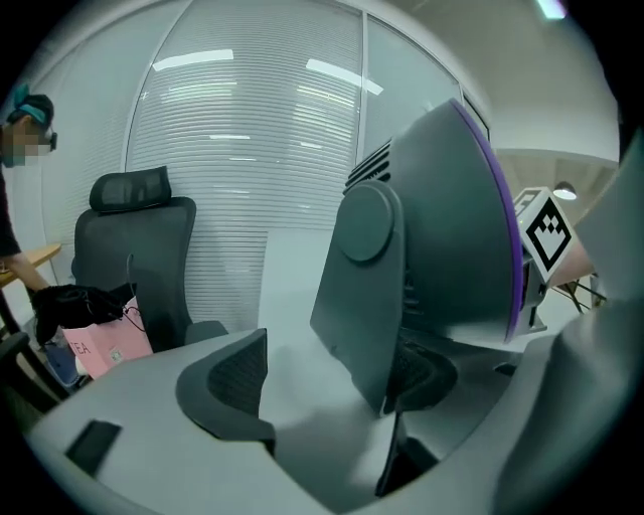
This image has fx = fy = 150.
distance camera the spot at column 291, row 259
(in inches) Approx. 13.2 inches
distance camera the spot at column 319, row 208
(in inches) Approx. 26.7 inches
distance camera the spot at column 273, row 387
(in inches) Approx. 3.3 inches
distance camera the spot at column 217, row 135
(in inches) Approx. 17.3 inches
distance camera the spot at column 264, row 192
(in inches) Approx. 22.9 inches
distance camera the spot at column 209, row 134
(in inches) Approx. 16.8 inches
